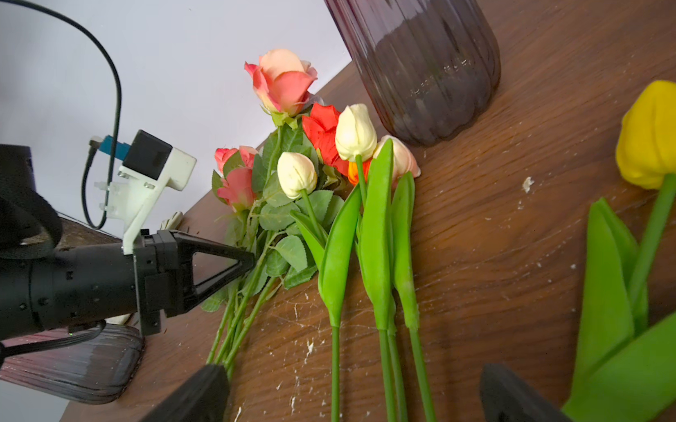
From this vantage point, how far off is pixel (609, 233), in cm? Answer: 12.3
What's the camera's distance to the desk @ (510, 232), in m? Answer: 0.164
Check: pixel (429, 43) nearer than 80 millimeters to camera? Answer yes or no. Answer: no
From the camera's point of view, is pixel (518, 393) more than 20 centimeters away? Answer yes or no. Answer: no
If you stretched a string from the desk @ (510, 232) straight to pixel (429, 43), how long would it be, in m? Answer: 0.125
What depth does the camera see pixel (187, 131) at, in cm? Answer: 58.7
